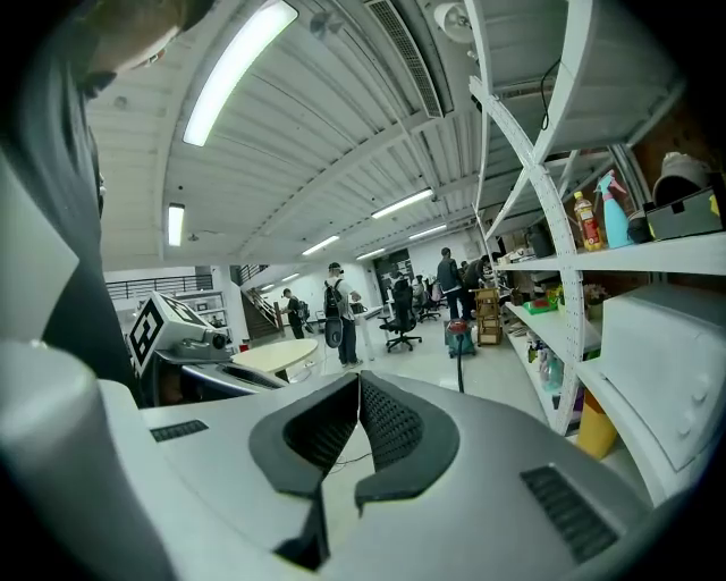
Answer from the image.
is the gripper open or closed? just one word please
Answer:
open
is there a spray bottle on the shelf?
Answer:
yes, there is
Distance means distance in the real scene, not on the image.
how far away is pixel (342, 173) from pixel (477, 151)
Answer:
2.30 meters
Does the point at (461, 337) sit beyond the 3 meters mark from the camera?
Answer:
No
Camera distance of pixel (499, 235)?
Answer:
1.91 meters
If I'm looking through this camera, how far away is pixel (342, 173)?
Answer:
2.06 meters
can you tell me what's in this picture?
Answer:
a wide fisheye view past a gripper into a big white workshop, with people standing around, office chairs, a round table and shelves of bottles and other stuff on the right.
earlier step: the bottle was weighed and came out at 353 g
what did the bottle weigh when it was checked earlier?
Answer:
353 g
